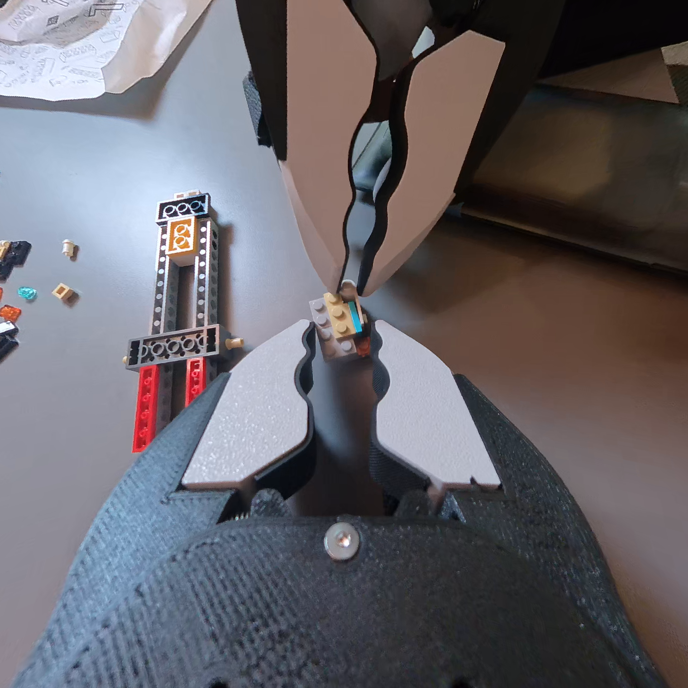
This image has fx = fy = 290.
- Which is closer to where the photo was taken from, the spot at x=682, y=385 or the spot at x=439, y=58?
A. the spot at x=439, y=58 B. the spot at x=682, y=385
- A.
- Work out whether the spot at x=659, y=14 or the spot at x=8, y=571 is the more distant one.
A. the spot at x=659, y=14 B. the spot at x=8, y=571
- A.
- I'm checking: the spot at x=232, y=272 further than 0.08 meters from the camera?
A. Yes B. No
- A.
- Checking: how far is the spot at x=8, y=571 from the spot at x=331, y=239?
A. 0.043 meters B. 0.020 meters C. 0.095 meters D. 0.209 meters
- D.
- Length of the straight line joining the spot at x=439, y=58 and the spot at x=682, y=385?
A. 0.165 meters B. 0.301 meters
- A.
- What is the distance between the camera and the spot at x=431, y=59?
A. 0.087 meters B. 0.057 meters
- A.
